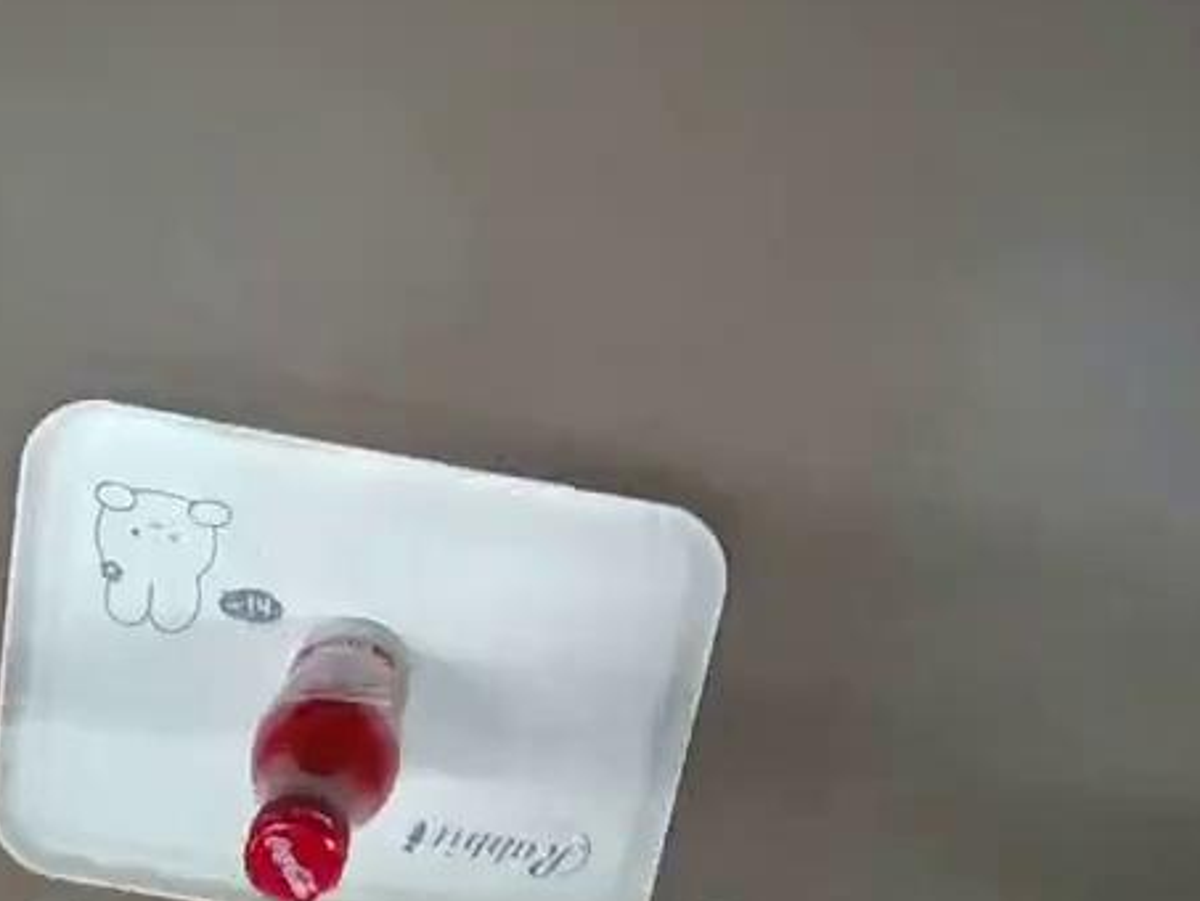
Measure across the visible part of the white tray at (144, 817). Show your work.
True span ~ 31.4 cm
Edges: (6, 628), (687, 747)
Span in pixels = sqrt((687 - 6)**2 + (747 - 628)**2) = 691 px
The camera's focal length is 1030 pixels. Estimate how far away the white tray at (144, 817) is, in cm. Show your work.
Distance = focal length * true span / span in pixels = 1030 * 31.4 / 691 = 46.8 cm
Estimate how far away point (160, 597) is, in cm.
45.9
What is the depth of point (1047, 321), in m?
0.438
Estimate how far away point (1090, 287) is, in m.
0.435
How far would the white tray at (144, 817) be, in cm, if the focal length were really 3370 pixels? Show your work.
Distance = focal length * true span / span in pixels = 3370 * 31.4 / 691 = 153.1 cm
